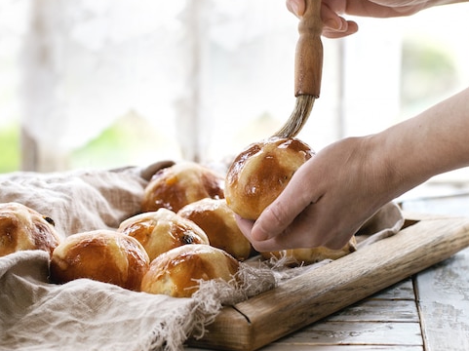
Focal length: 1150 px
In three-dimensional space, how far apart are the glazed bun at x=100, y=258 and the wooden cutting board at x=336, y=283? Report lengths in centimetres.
20 centimeters
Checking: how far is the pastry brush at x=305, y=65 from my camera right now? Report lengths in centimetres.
98 centimeters
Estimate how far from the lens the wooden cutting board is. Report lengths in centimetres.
94 centimeters
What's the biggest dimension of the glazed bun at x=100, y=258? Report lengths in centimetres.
8 centimeters
